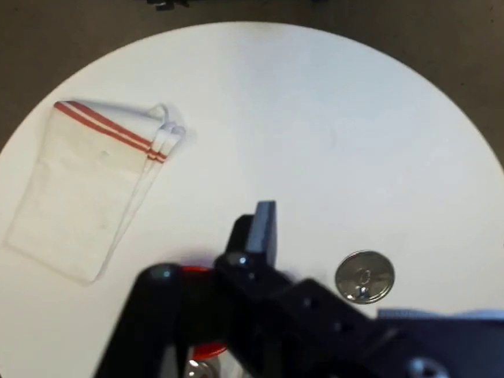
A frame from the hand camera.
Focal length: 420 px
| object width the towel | 16.1 cm |
